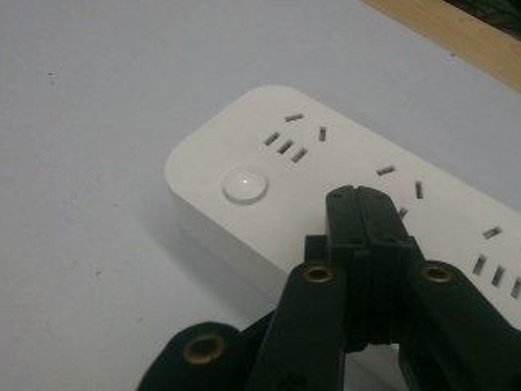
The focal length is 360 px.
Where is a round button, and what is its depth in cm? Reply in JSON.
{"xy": [245, 183], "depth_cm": 11.7}
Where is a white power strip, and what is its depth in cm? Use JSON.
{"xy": [297, 163], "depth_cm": 12.5}
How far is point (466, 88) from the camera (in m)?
0.212
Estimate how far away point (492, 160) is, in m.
0.183
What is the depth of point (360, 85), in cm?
20.5
